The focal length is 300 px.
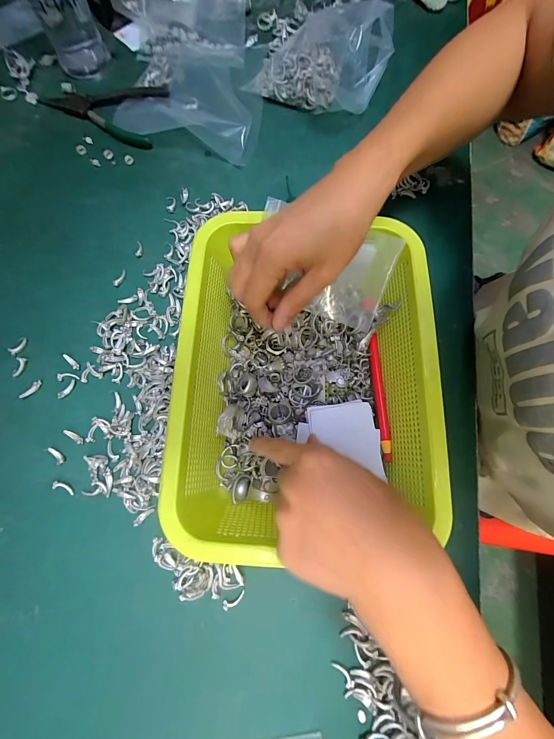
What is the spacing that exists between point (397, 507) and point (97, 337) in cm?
31.0

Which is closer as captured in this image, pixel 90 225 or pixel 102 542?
pixel 102 542

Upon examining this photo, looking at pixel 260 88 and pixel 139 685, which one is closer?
pixel 139 685

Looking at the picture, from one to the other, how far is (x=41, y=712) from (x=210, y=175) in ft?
1.74

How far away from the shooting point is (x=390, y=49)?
1.184 feet

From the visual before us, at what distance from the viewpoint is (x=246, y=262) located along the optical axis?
208 mm

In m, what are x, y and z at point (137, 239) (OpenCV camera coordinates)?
(-0.159, -0.148, 0.345)

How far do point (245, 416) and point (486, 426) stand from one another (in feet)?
0.73

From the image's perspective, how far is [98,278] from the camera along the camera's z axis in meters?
0.34

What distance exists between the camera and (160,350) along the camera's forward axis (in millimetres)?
306

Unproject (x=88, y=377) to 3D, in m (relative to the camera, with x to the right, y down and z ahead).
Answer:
(-0.187, 0.008, 0.302)

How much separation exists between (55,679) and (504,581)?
3.748 feet

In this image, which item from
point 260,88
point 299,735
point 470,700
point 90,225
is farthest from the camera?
point 260,88

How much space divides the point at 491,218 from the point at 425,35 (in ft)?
3.48

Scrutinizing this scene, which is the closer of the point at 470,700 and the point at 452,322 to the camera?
the point at 470,700

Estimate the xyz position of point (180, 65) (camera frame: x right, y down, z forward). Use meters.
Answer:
(-0.128, -0.401, 0.400)

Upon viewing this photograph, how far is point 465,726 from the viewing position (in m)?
0.13

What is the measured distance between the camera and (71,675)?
24.2 cm

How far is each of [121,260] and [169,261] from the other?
0.182 feet

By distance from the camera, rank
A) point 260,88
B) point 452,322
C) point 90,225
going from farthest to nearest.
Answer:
point 260,88 > point 90,225 > point 452,322

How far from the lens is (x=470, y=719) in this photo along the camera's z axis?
5.30 inches

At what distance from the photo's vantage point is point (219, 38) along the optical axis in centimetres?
41.7

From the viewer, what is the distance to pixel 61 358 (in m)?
0.30
